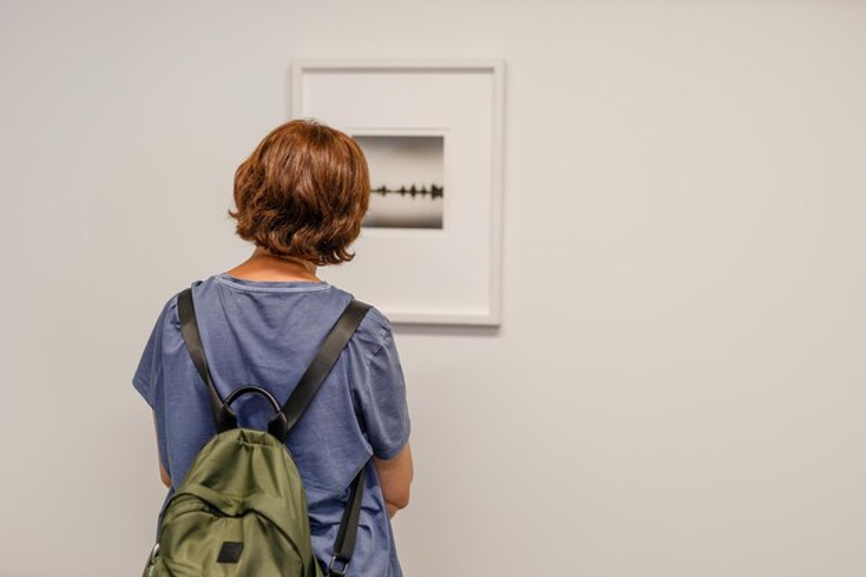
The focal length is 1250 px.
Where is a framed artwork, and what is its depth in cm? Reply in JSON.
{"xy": [418, 180], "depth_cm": 280.9}
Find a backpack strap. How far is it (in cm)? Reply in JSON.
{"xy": [201, 361], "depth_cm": 214.2}
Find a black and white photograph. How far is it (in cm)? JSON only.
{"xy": [404, 180], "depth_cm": 281.4}
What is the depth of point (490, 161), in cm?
277.9
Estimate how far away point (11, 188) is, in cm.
292.0
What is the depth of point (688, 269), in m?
2.77
